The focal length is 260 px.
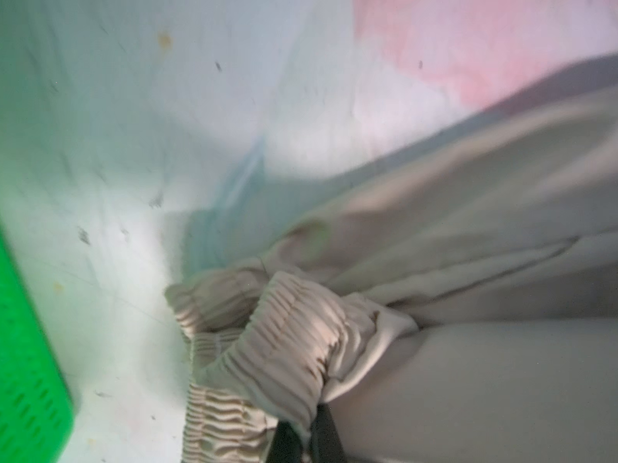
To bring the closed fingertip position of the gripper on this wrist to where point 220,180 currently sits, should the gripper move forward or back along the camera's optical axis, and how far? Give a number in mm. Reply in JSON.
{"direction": "forward", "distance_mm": 29}

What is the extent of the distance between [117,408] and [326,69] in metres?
0.218

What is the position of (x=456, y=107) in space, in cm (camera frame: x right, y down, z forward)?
(6.2, -4.8, 11.4)

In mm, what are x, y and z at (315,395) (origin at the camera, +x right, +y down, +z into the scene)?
(2, 49, 80)

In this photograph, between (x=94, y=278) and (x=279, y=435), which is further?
(x=94, y=278)

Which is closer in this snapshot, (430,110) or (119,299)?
(430,110)

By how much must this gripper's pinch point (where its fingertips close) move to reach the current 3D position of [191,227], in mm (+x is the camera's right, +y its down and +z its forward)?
(-54, -59, 35)

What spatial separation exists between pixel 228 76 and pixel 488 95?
107 mm

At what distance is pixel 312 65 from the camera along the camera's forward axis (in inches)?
4.22

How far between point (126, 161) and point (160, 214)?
0.025 m

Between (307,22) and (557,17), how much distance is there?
0.309 feet

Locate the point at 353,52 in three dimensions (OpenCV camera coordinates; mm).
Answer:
(17, -65, 107)

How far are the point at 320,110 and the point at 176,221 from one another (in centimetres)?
8.1

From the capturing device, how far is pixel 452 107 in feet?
0.374

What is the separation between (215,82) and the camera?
10.8 cm

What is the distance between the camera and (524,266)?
0.134m

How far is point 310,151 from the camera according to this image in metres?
0.117

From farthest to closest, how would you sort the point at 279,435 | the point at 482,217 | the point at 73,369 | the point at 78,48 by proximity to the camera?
the point at 73,369, the point at 482,217, the point at 78,48, the point at 279,435

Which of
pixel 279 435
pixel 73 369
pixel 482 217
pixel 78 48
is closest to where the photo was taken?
pixel 279 435

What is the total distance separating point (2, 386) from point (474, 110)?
0.237 metres

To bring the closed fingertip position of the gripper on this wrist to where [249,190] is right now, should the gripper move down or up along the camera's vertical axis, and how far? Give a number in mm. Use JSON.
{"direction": "up", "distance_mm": 75}

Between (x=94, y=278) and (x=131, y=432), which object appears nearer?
(x=94, y=278)

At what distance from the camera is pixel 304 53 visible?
10.6 cm

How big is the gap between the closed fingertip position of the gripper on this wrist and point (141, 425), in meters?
0.148

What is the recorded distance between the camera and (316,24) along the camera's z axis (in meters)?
0.103

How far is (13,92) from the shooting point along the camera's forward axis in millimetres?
105

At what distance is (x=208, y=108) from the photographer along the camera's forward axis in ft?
0.362
